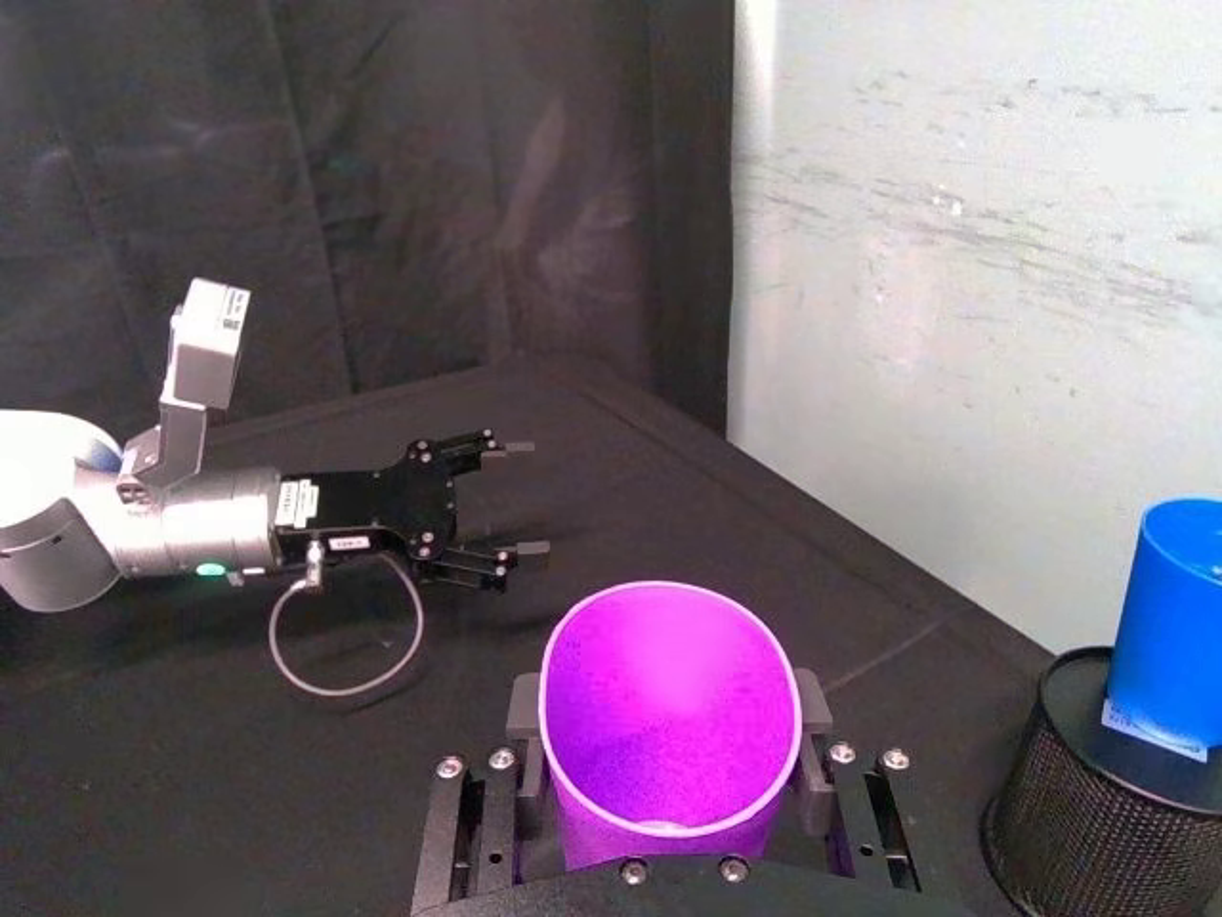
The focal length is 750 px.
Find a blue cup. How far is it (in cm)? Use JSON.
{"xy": [1165, 682], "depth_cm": 28.1}
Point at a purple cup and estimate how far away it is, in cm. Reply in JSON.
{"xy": [669, 688], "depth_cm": 17.0}
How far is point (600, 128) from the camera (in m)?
0.830
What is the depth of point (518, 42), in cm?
76.3
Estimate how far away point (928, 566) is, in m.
0.898
